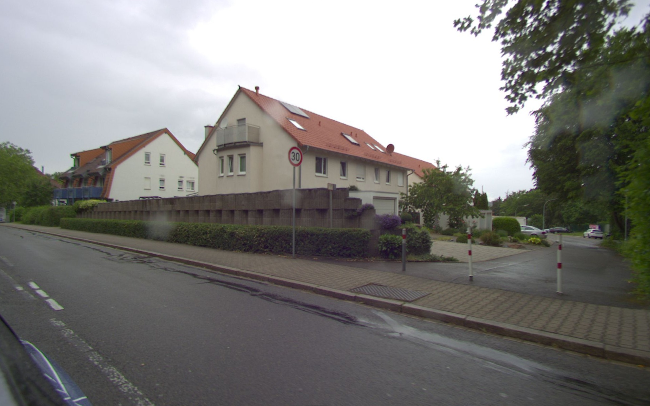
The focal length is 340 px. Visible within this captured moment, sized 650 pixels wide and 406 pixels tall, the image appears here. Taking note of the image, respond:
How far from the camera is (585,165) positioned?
21.4 meters

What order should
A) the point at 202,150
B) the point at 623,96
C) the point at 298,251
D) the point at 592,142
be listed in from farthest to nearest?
the point at 202,150
the point at 592,142
the point at 298,251
the point at 623,96

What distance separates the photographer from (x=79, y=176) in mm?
39809

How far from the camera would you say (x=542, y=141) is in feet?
79.5

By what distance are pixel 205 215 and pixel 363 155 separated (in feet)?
50.4

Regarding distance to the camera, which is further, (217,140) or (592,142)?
(217,140)

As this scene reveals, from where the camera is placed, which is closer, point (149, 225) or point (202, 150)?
point (149, 225)

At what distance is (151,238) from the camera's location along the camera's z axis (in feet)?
53.7

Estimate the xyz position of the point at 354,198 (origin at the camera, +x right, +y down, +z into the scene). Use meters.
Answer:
(1.04, -0.11, 10.15)

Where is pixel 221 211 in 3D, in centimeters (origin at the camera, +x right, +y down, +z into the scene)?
(-422, 41, 1440)

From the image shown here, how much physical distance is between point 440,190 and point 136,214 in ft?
72.0

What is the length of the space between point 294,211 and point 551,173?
22.0m

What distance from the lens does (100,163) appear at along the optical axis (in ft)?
134

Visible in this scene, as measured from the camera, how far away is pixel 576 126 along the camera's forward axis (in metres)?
22.0

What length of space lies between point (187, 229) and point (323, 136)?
1404cm

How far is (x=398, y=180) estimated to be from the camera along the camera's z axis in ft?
108

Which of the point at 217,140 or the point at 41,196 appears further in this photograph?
the point at 41,196

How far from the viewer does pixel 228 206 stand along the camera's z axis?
46.1ft

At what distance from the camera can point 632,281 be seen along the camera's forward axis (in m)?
7.34

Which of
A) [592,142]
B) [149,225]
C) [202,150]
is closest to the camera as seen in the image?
[149,225]

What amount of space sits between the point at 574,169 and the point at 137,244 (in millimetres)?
27376

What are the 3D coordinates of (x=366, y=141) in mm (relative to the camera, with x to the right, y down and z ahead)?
(4569, -5754, 33310)

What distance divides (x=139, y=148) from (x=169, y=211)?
83.5ft
